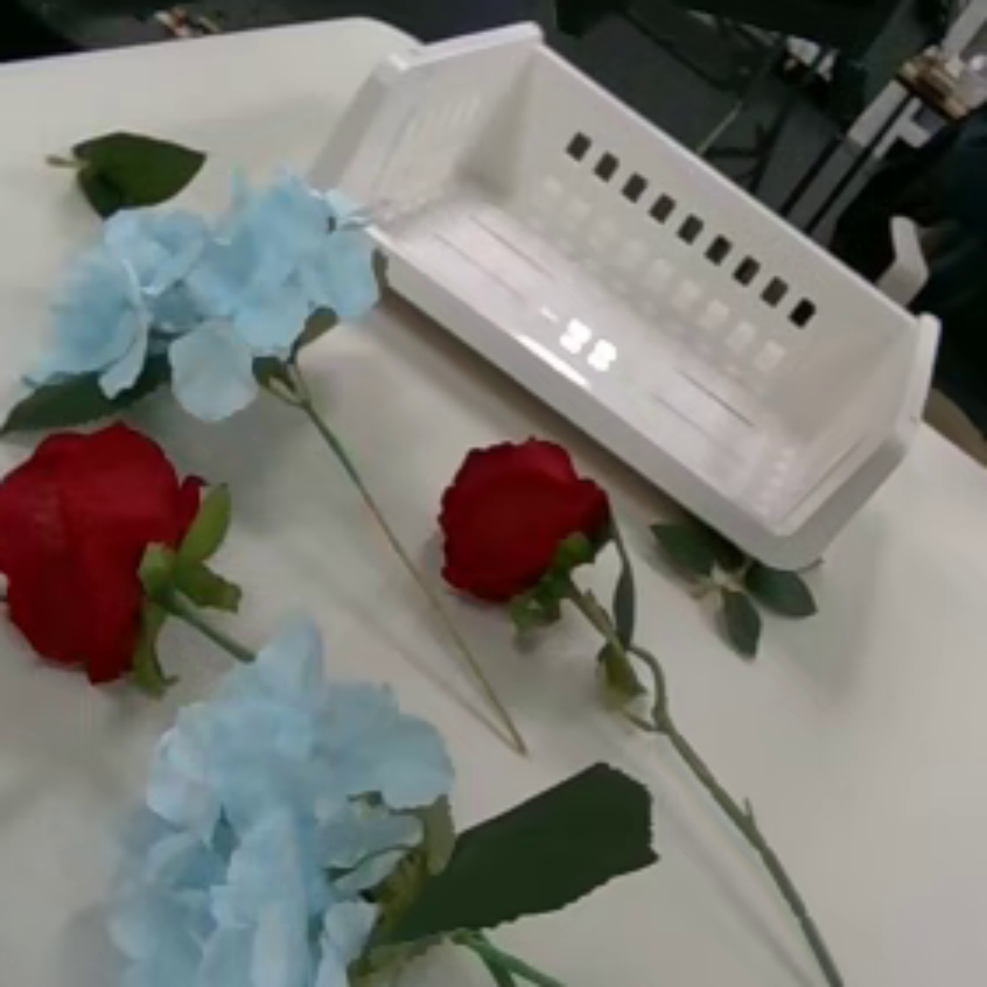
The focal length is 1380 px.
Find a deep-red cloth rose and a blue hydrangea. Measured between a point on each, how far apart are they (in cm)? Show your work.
Deep-red cloth rose: pixel (68, 540), depth: about 45.0 cm
Blue hydrangea: pixel (267, 267), depth: about 55.1 cm
Difference across the image: about 11.5 cm
Depth difference = 55.1 - 45.0 = 10.1 cm
Distance = sqrt(difference across the image^2 + depth difference^2) = sqrt(11.5^2 + 10.1^2) = 15.3 cm
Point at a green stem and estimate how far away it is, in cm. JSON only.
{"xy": [600, 617], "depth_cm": 64.6}
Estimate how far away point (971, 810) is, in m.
0.74
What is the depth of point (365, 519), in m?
0.65
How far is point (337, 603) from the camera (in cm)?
59.1
